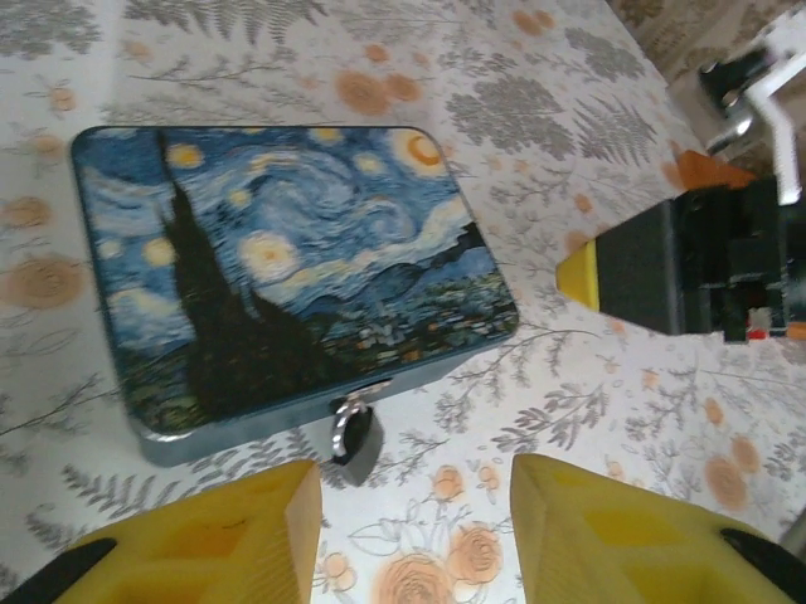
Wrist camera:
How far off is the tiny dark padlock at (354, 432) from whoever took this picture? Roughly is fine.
230 millimetres.
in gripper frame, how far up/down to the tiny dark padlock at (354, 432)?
83 millimetres down.
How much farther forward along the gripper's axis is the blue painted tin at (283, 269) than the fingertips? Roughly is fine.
115 millimetres.
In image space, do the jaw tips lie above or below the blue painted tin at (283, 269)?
Below.
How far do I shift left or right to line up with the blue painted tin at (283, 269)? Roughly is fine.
52 millimetres left.
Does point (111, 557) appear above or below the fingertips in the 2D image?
Below.
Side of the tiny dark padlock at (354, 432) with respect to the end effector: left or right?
Left.
